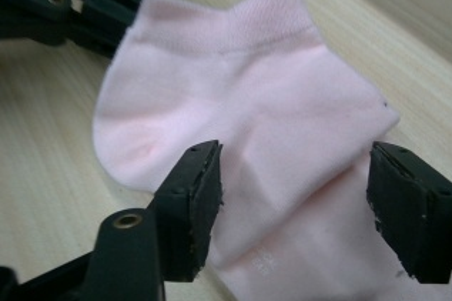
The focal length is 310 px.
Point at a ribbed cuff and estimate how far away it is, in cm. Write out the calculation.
Position in the image: (178, 24)
Edges: (134, 24), (309, 15)
Size in pixels = √((309 - 134)² + (24 - 15)²) = 175 px
Real size ≈ 6.4 cm
Distance = focal length · real size / size in pixels = 310 · 6.4 / 175 = 11.3 cm
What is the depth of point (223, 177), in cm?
9.9
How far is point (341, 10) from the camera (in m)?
0.15
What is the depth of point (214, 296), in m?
0.11
